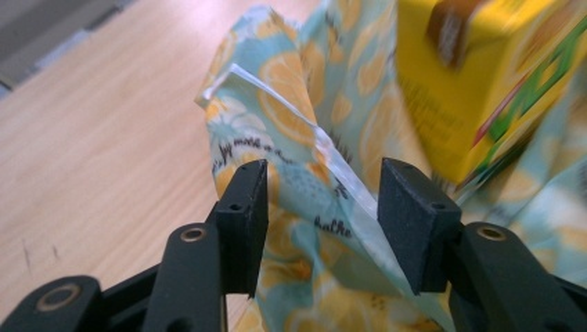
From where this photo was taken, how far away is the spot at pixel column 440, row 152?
13.4 centimetres
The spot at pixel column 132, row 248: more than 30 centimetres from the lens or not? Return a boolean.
False
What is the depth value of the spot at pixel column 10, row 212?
26.4 centimetres
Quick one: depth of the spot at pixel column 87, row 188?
25.2 centimetres
